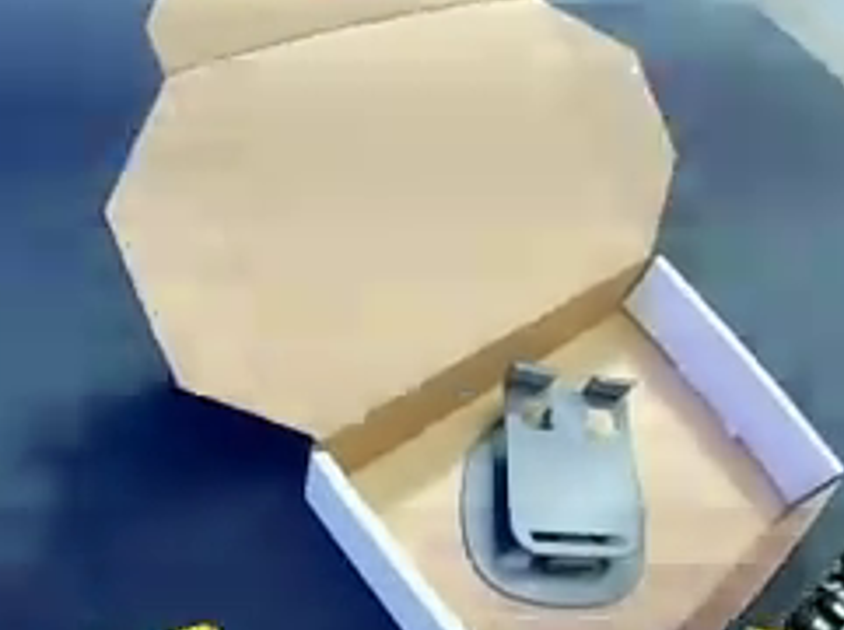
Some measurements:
> If a slot were cut just big enough for the box at 393,183 to pass through lying flat, could the grey metal phone stand at 551,481 also pass through it?
yes
> Scanned at equal distance, which of the grey metal phone stand at 551,481 or the box at 393,183 would fill fewer pixels of a time-of-flight sensor's image?
the grey metal phone stand
